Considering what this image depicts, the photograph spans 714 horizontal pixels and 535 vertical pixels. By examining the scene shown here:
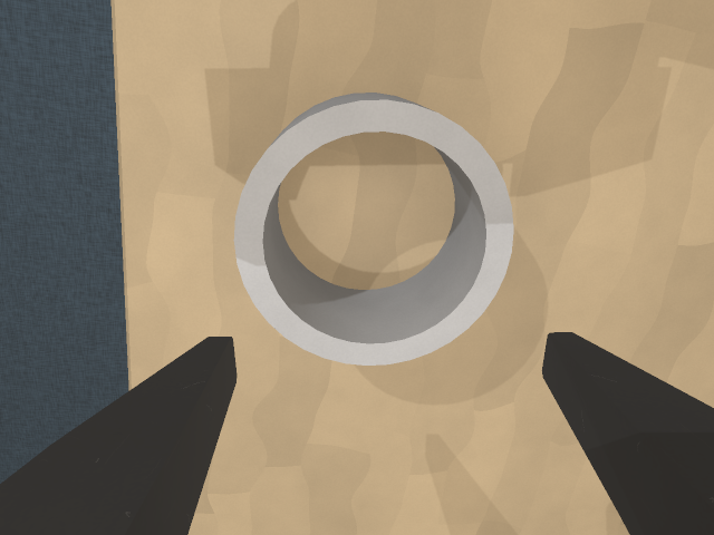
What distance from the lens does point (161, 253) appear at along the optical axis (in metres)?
0.217

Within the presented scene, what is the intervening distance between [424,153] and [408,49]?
0.132ft

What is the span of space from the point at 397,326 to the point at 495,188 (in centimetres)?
6.4

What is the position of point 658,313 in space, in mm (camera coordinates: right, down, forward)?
(147, 22, 239)

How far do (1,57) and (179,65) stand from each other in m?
1.057

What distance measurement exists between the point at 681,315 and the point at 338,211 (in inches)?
6.90

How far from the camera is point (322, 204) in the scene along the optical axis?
212mm

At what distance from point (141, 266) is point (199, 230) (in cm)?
3.1

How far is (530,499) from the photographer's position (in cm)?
28.1

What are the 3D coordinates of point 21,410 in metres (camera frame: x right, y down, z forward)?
(-0.848, 0.362, 1.281)

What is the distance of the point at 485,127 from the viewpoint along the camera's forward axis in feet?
0.666

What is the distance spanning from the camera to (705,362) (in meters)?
0.251

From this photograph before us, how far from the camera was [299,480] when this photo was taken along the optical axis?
26.8 centimetres

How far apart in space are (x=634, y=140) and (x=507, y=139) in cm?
5.5

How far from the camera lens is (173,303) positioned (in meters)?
0.226

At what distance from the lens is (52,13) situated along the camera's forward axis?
3.133 feet

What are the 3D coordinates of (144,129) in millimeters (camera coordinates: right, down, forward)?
(-84, -54, 198)

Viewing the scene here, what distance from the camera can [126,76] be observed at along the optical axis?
0.625 ft
